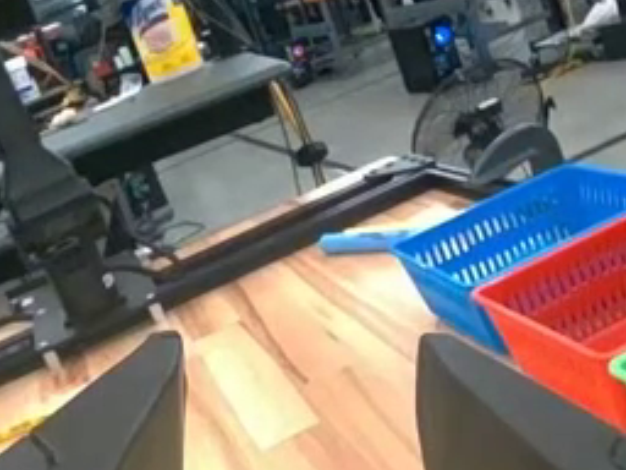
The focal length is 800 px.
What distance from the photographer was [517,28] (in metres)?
5.436

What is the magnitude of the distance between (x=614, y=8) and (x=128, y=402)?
5.331 m

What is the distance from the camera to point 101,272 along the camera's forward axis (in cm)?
74.1

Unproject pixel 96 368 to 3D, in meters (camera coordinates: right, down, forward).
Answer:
(-0.193, 0.118, 0.684)

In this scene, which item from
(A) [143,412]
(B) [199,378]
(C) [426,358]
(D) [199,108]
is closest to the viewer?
(A) [143,412]

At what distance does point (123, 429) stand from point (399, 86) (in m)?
6.060

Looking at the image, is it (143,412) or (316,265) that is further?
(316,265)

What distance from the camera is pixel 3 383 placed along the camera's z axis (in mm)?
725

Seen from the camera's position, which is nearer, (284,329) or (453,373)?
(453,373)

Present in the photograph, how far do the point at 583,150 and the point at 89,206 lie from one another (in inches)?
121.15

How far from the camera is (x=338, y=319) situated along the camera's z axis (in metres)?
0.617

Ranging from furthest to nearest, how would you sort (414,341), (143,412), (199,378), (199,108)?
(199,108)
(199,378)
(414,341)
(143,412)

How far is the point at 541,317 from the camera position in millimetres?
467

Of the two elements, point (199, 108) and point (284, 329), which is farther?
point (199, 108)

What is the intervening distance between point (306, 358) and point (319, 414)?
3.11 inches

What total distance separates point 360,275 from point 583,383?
0.310 m

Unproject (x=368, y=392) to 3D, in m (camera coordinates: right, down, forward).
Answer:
(0.033, 0.099, 0.503)

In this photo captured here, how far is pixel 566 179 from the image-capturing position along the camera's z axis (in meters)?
0.586

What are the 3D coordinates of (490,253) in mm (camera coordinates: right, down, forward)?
(124, 13, 580)

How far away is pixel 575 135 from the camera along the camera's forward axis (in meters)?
3.717

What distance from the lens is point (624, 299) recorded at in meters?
0.482

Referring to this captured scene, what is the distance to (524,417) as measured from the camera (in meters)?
0.081

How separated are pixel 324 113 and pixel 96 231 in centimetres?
525.8
